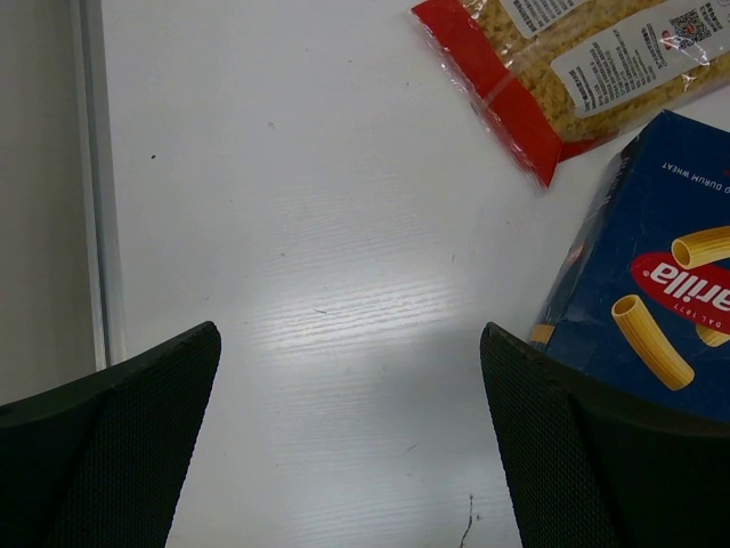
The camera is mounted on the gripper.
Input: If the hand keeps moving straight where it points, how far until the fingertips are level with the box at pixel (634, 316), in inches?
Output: Close to 2.8 in.
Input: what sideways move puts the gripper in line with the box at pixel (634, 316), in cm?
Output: About 16.7 cm to the right.
